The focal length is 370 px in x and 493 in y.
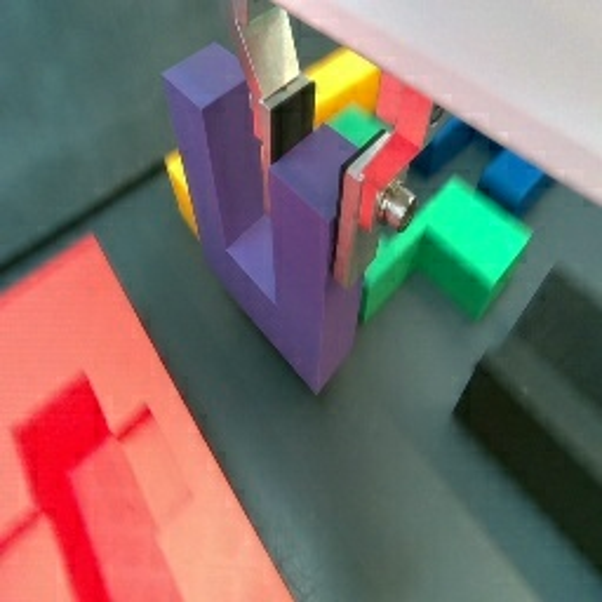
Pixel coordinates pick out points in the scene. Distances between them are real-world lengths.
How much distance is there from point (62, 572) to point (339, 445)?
0.444 ft

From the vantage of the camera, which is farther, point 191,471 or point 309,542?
point 309,542

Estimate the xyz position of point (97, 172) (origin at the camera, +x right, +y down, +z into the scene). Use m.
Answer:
(-0.161, -0.081, 0.300)

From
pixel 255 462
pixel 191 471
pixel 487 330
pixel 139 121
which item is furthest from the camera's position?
pixel 139 121

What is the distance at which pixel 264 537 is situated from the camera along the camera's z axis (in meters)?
0.188

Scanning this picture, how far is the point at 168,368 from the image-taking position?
23.6 centimetres

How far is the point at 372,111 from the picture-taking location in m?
0.354

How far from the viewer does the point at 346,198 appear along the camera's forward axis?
0.117 metres

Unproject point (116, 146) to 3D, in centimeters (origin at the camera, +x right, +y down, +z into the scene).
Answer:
(-14.8, -9.8, 30.5)

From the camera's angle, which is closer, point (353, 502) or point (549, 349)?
point (353, 502)

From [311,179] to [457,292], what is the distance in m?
0.153

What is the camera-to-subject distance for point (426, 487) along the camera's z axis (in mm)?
196

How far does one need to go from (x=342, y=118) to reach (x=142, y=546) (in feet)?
0.866

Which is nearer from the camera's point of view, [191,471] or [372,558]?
[191,471]

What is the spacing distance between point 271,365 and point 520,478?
5.68 inches

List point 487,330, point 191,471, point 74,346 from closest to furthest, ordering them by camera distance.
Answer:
point 191,471 < point 74,346 < point 487,330

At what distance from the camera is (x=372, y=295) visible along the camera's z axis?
0.234 meters

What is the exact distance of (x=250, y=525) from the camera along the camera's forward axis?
0.462 feet

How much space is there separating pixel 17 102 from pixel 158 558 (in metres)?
0.267

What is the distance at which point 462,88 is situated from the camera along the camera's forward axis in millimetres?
63

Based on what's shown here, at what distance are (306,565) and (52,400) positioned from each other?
13.5 cm

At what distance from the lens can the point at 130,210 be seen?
306 millimetres

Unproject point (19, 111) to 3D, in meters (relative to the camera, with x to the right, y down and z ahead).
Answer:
(-0.205, -0.108, 0.273)
